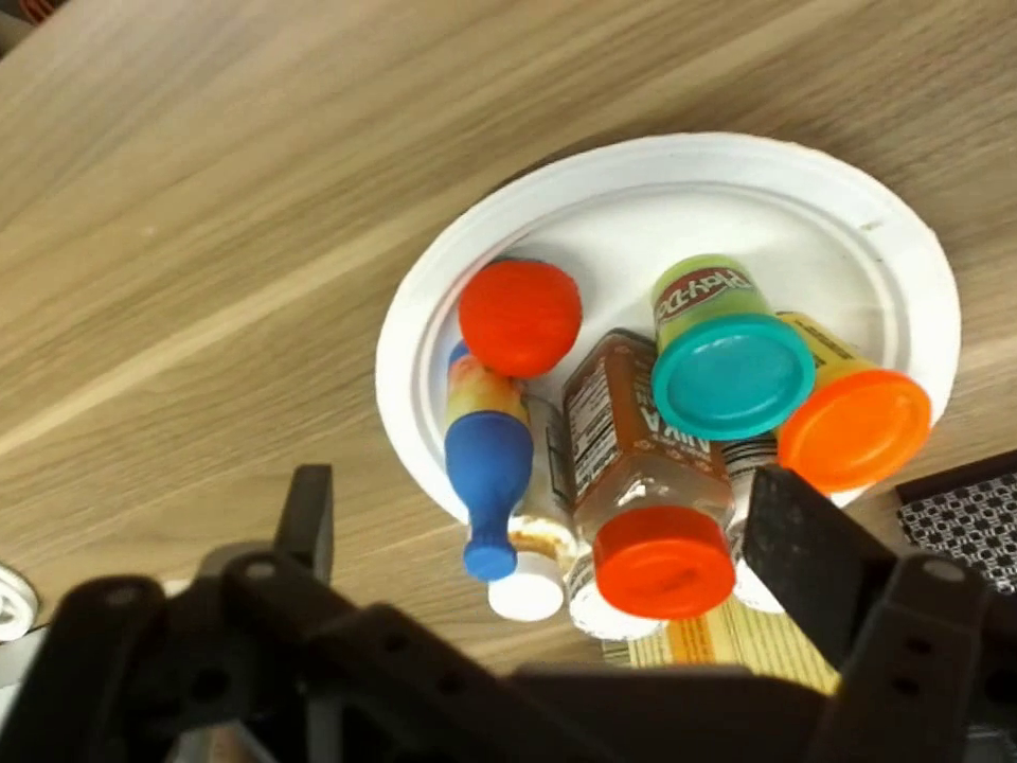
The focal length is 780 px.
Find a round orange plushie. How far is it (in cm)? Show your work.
Location: (519, 319)
Endpoints: (459, 319), (582, 319)
Size in the image = 582 - 459 = 123 px
Physical size: about 4.3 cm
Depth = focal length * physical size / size in the image = 780 * 4.3 / 123 = 27.3 cm
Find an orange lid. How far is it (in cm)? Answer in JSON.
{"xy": [855, 428], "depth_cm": 26.1}
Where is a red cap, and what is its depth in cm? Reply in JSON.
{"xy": [663, 563], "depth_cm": 24.0}
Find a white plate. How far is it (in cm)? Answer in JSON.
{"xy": [775, 227], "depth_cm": 27.6}
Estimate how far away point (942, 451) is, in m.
0.342
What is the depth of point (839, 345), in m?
0.274
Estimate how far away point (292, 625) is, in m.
0.100
